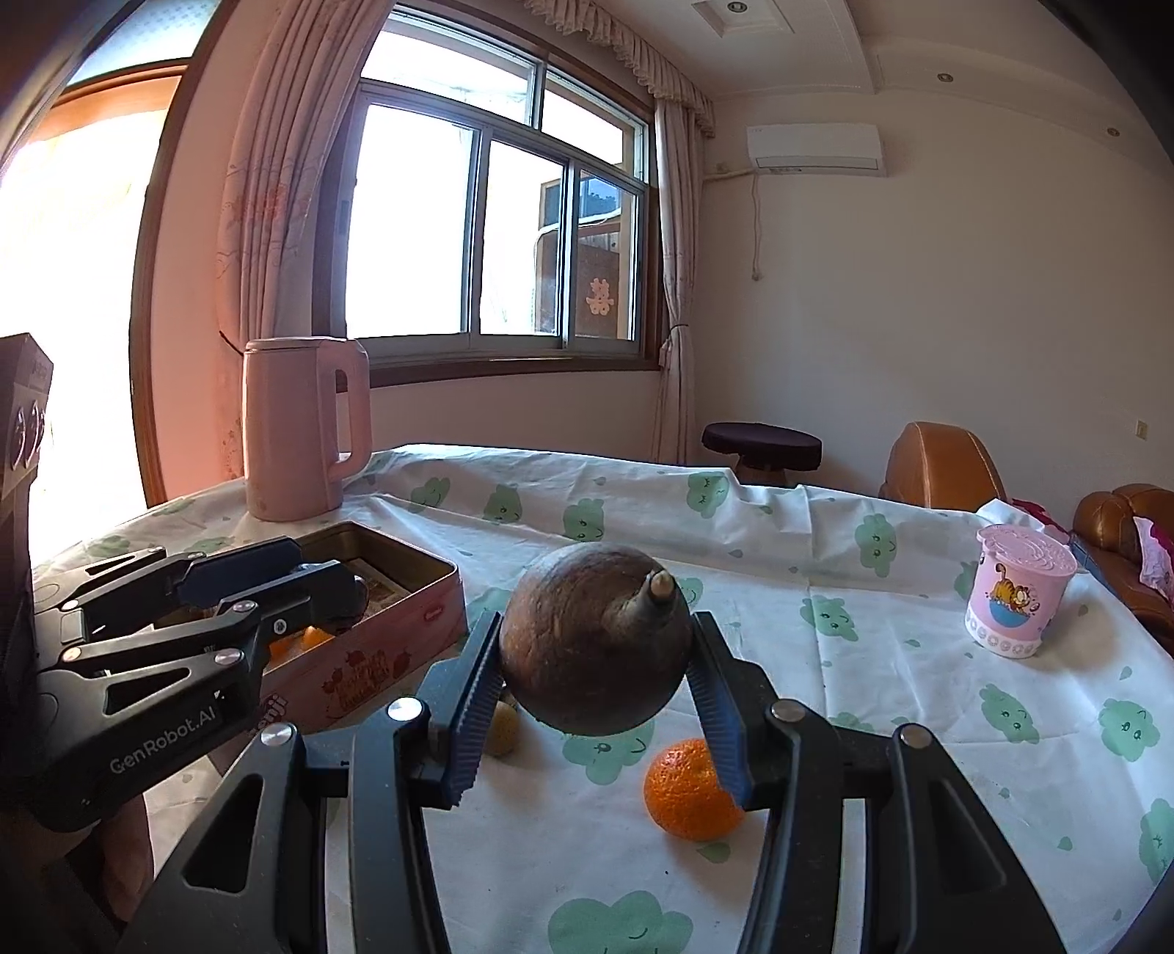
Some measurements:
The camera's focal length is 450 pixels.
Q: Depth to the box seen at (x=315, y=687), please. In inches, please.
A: Around 7.3 inches.
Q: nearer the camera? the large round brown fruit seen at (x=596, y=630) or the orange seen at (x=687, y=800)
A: The large round brown fruit.
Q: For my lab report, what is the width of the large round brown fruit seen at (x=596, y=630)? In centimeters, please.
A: Around 4.3 centimeters.
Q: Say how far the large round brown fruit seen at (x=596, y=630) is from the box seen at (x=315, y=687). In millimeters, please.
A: Around 184 millimeters.
